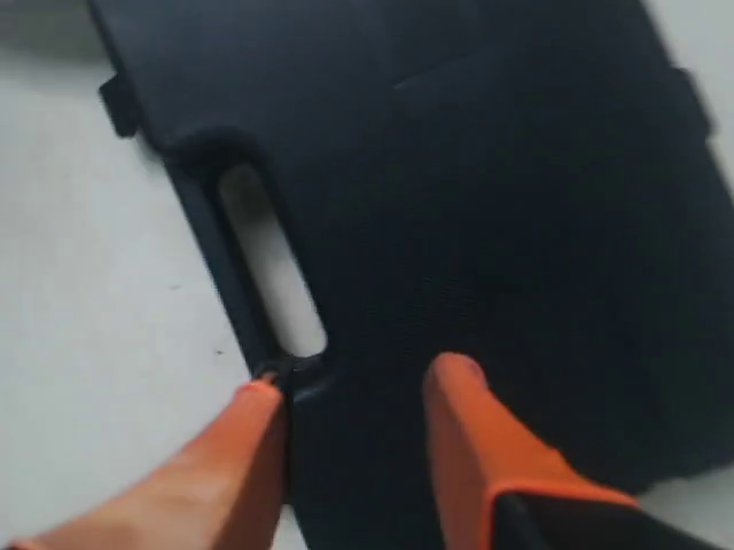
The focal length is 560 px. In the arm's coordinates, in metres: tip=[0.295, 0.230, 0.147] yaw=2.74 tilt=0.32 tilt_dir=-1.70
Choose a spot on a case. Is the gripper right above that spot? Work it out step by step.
Case: at (516, 206)
Going straight down, the gripper lands at: (381, 320)
Error right in the picture ~ 0.050 m
Error up in the picture ~ 0.045 m
Picture right, in the arm's axes = (cos(yaw), sin(yaw)) = (cos(2.74), sin(2.74)) = (-0.920, 0.391)
Picture up, in the arm's axes = (-sin(yaw), cos(yaw)) = (-0.391, -0.920)
Move = error right * picture right + error up * picture up = 0.050 * (-0.920, 0.391) + 0.045 * (-0.391, -0.920) = (-0.064, -0.022) m
Goal = tip + move = (0.295, 0.230) + (-0.064, -0.022) = (0.231, 0.208) m
Distance to move = sqrt((-0.064)**2 + (-0.022)**2) = 0.068 m
Lined up (within 0.02 m)? 0.068 >= 0.02, so no
